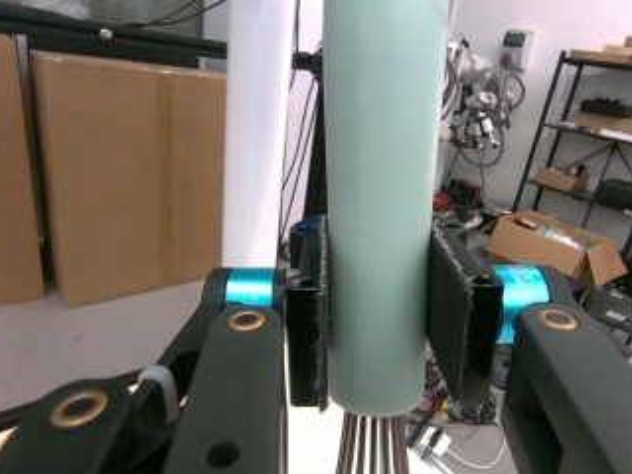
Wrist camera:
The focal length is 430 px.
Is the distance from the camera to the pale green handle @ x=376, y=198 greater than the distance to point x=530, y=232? No.
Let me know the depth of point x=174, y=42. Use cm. 96.7 centimeters.
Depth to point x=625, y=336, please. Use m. 1.342 meters.
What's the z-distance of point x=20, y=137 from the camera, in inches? 56.4 inches.
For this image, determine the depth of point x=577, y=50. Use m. 2.590 meters.
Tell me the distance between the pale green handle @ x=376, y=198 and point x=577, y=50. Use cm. 319.2 centimeters.
